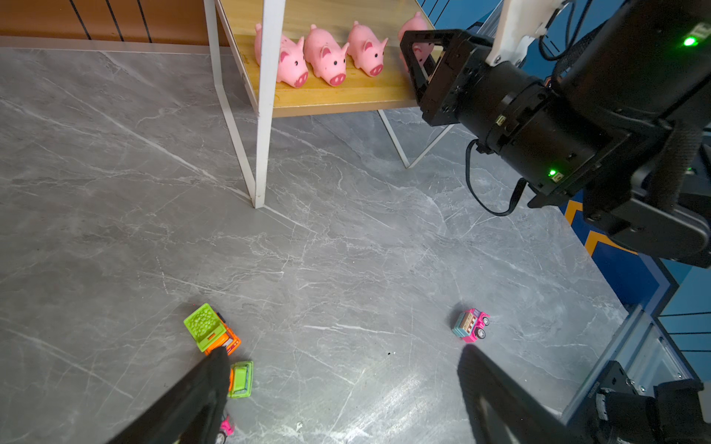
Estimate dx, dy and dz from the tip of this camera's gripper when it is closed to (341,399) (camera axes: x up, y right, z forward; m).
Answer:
(-0.144, -0.004, 0.192)

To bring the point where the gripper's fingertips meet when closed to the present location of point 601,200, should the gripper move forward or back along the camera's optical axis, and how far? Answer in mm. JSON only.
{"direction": "forward", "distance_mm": 84}

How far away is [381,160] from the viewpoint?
45.4 cm

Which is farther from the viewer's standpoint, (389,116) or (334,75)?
(389,116)

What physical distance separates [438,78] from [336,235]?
0.728ft

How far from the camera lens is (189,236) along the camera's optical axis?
29.3 centimetres

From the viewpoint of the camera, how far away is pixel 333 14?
0.931 ft

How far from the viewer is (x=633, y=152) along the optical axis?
16.6 cm

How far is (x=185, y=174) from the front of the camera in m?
0.319

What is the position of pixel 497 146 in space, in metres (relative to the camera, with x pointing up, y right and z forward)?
(0.057, 0.131, 0.215)

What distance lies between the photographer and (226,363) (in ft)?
0.293

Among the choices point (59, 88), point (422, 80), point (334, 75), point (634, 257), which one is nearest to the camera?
point (334, 75)

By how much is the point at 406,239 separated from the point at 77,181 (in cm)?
42.0

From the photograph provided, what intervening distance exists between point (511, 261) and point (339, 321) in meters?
0.363

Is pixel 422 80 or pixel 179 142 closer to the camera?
pixel 422 80

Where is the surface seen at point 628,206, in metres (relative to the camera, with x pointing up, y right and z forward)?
(0.007, 0.185, 0.164)

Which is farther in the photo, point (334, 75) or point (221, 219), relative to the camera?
point (221, 219)

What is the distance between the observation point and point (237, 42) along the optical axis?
216mm

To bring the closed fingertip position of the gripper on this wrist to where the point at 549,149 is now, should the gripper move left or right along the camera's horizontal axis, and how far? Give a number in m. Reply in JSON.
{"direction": "right", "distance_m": 0.151}

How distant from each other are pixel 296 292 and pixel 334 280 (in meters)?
0.053

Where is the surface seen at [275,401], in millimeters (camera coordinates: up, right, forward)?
(-183, -75, 264)

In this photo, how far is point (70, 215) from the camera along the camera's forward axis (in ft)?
0.854

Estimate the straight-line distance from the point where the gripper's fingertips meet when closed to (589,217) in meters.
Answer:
0.209

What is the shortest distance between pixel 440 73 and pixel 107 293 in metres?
0.371

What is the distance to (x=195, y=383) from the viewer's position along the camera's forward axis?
72 millimetres

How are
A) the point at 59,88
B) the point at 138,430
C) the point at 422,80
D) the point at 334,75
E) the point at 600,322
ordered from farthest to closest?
the point at 600,322 → the point at 59,88 → the point at 422,80 → the point at 334,75 → the point at 138,430

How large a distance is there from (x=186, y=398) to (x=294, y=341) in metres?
0.241
